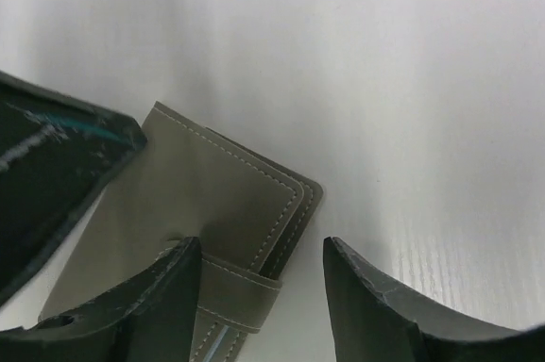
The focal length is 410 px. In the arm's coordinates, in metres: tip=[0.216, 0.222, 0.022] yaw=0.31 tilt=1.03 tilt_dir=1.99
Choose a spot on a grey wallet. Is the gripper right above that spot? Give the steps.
Grey wallet: at (201, 189)
Spot straight below the gripper: (266, 244)
Error right in the picture ≈ -0.027 m
Error up in the picture ≈ 0.022 m
Picture right, in the arm's axes = (cos(yaw), sin(yaw)) = (cos(0.31), sin(0.31)) = (0.952, 0.305)
Picture up, in the arm's axes = (-sin(yaw), cos(yaw)) = (-0.305, 0.952)
Move = error right × picture right + error up × picture up = -0.027 × (0.952, 0.305) + 0.022 × (-0.305, 0.952) = (-0.032, 0.013) m
Target = tip + move = (0.216, 0.222) + (-0.032, 0.013) = (0.184, 0.235) m
Length of the move = √((-0.032)² + 0.013²) = 0.035 m
Lined up (within 0.02 m)? 0.035 ≥ 0.02, so no
